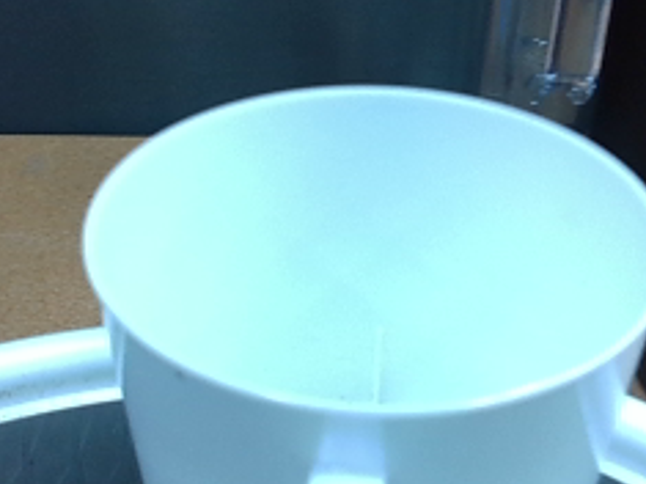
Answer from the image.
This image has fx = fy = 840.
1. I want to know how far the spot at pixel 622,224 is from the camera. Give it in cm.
About 11.6 centimetres
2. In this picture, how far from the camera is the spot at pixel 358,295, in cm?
About 15.6 centimetres
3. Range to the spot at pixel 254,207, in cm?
About 14.1 centimetres
